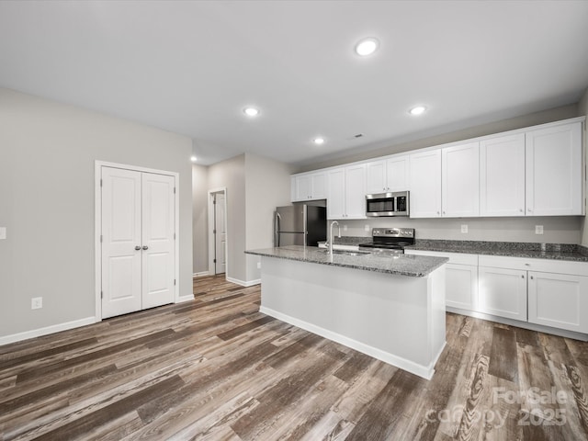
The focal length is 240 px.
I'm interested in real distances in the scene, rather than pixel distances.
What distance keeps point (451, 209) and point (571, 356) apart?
2.01 m

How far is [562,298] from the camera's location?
265 centimetres

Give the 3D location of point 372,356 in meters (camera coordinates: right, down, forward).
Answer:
(0.74, 1.28, 2.30)

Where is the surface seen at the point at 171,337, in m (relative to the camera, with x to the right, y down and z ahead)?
(-1.38, 1.32, 2.75)

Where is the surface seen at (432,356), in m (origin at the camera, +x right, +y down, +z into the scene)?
(1.17, 1.16, 2.07)

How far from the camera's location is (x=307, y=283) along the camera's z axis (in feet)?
9.48

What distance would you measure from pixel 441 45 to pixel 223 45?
177cm

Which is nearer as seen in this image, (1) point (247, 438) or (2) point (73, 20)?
(1) point (247, 438)

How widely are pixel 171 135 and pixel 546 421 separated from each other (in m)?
5.00

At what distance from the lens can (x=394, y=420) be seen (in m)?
1.57

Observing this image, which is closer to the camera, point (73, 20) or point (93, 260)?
point (73, 20)

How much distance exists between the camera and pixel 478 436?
1.44 metres

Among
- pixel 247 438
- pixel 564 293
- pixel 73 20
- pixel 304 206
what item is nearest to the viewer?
pixel 247 438

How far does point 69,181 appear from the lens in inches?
118

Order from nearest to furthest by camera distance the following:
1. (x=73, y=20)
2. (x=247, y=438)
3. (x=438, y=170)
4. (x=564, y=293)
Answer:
(x=247, y=438)
(x=73, y=20)
(x=564, y=293)
(x=438, y=170)

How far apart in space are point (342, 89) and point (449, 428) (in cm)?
297

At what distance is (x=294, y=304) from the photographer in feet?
10.0

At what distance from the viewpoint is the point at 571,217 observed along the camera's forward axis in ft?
10.0

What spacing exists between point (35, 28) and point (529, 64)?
4.08 metres

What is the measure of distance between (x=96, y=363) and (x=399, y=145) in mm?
5121

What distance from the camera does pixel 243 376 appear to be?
6.70 ft

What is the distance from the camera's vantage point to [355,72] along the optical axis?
2.34m
